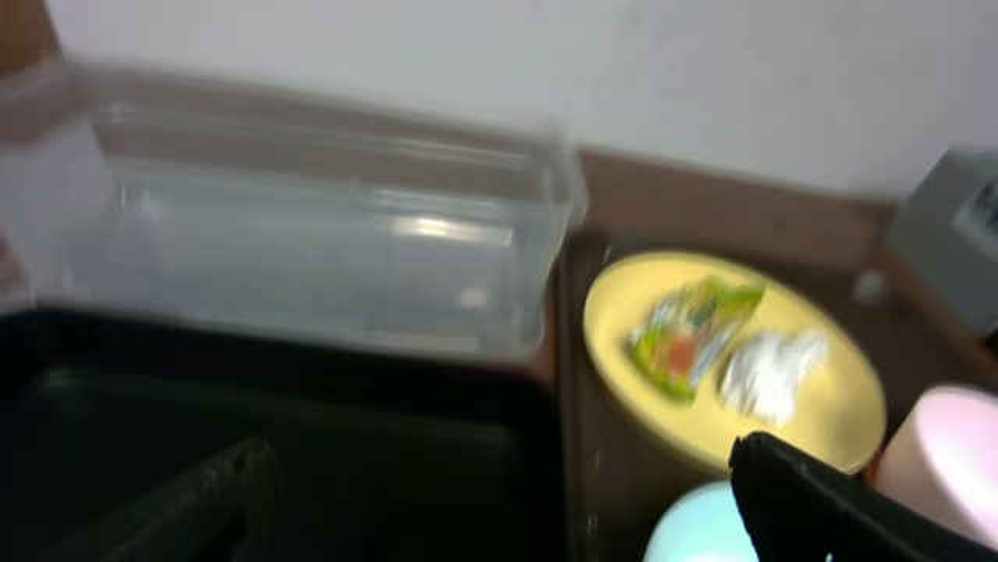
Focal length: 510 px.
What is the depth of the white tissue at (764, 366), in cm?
29.6
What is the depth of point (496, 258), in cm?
38.2
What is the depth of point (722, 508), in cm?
22.4
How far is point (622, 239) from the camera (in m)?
0.423
